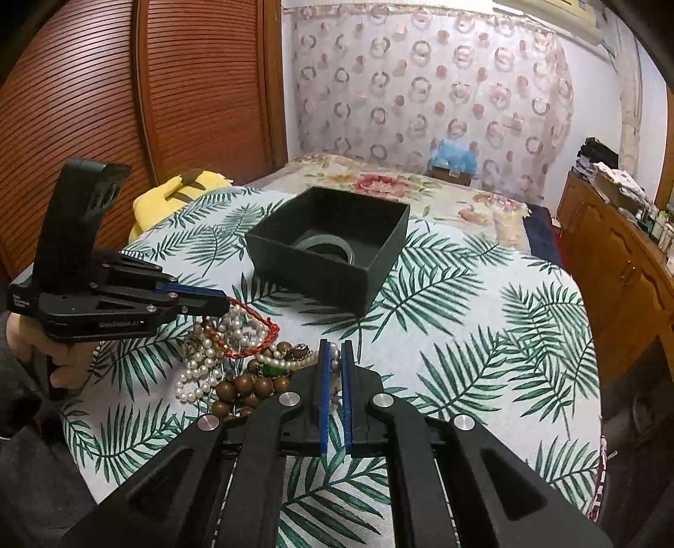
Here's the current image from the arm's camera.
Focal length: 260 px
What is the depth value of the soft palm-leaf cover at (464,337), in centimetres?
20.7 centimetres

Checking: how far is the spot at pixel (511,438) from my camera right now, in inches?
5.3 inches

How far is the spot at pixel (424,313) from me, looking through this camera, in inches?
9.1 inches

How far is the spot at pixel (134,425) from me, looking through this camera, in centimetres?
14.1 centimetres

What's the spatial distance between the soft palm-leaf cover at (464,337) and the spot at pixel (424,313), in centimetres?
4.4 centimetres

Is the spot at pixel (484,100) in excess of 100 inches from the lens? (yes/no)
no

